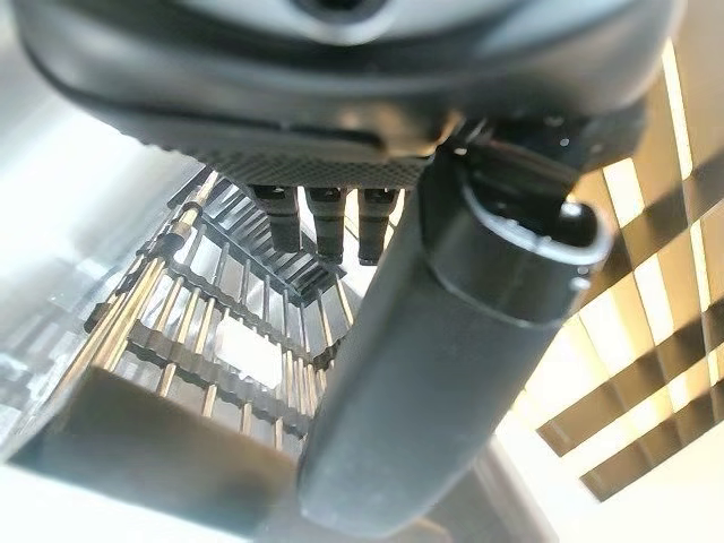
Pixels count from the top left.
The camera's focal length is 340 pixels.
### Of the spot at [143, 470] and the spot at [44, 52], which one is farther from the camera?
the spot at [143, 470]

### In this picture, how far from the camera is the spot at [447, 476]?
70 mm

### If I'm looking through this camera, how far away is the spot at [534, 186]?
51 mm

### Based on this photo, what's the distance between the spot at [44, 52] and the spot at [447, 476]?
92 mm

